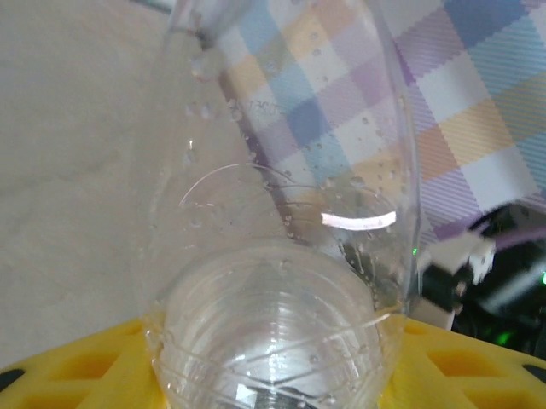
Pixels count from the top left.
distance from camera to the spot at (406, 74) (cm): 61
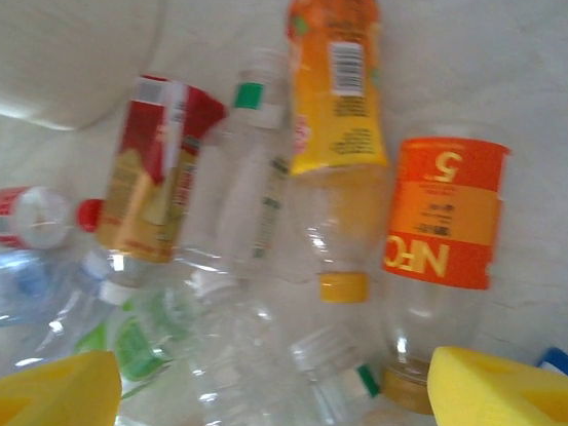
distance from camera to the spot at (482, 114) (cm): 26
